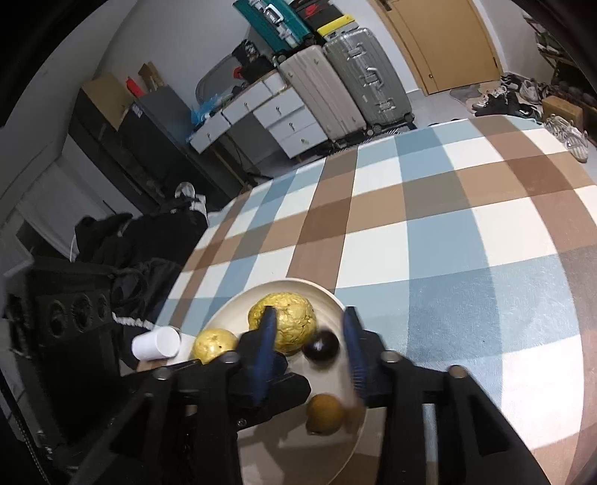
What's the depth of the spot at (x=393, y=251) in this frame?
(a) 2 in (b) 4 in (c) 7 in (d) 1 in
(c) 7 in
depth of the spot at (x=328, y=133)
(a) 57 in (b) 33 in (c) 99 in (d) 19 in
(a) 57 in
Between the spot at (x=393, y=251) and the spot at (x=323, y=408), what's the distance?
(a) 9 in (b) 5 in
(b) 5 in
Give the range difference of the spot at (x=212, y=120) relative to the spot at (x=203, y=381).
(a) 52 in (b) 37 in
(a) 52 in
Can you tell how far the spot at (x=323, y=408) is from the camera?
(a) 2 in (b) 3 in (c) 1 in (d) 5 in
(d) 5 in
